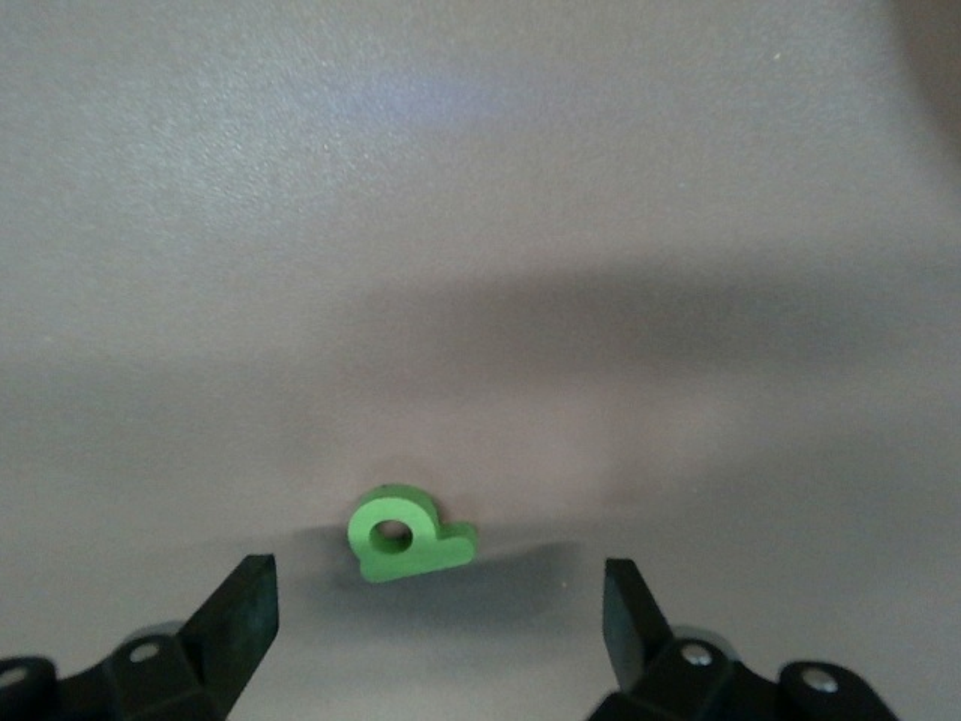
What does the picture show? A small green letter-shaped piece lies on a plain greyish surface between two black gripper fingers.
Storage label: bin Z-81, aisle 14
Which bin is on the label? Bin Z-81
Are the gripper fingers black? Yes, the gripper fingers are black.
In the gripper frame, how far must I translate up or down so I'm aligned with the green letter at 401,533, in centimetres? Up 1.2 centimetres
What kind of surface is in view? It is a plain, smooth greyish surface with a slight sheen.
